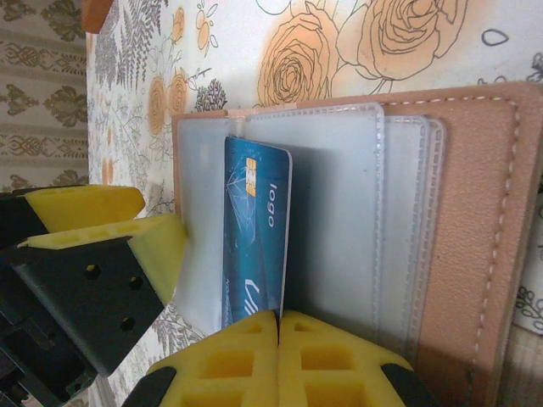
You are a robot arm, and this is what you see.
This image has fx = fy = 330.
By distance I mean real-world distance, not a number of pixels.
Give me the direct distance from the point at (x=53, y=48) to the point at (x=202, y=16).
Roughly 52.7 centimetres.

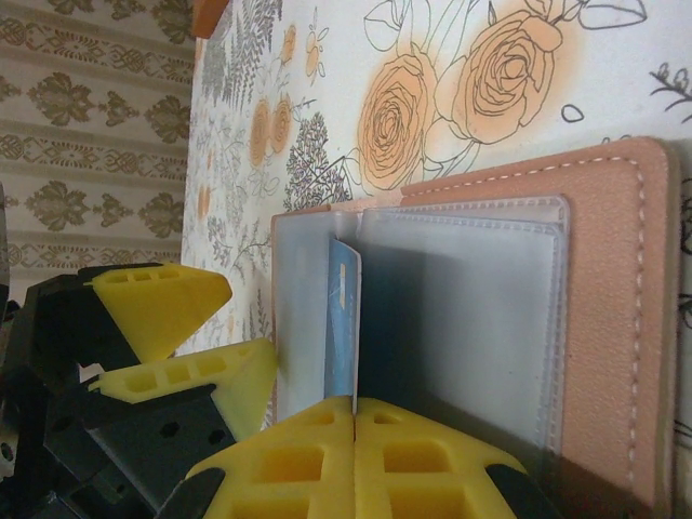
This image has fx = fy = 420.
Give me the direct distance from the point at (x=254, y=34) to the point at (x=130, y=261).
Roughly 45.6 centimetres.

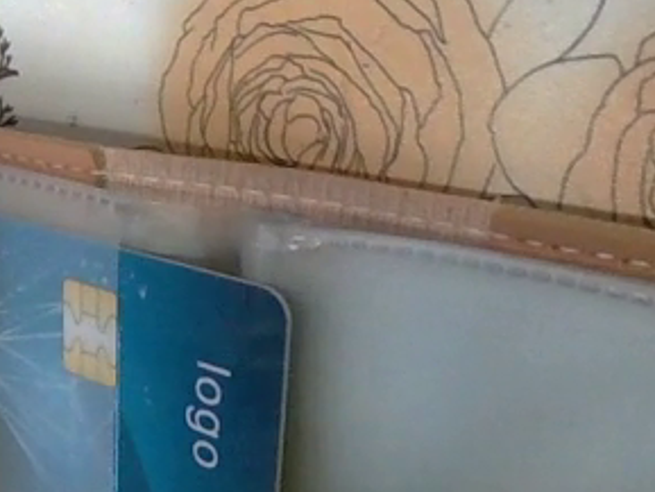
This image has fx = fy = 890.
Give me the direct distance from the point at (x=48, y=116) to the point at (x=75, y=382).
Roughly 3.4 centimetres.

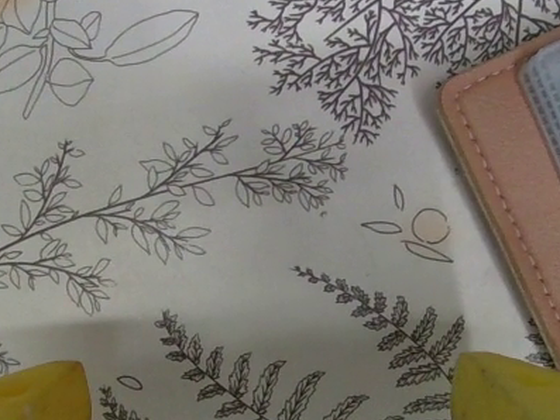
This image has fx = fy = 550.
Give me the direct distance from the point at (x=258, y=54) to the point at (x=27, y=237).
Roughly 6.0 centimetres.

